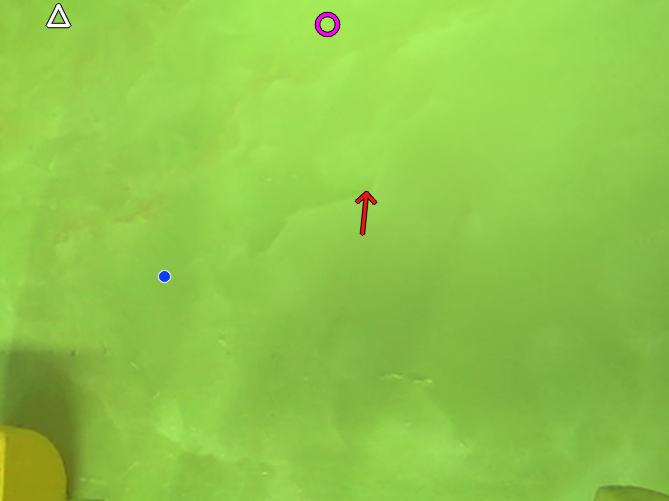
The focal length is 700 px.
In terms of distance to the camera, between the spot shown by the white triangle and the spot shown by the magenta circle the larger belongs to the spot shown by the white triangle.
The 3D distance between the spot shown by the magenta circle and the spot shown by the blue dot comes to 3 inches.
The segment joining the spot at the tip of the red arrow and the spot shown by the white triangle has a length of 4 inches.
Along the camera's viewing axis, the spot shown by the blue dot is 6 inches out.
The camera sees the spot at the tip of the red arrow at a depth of 6 inches.
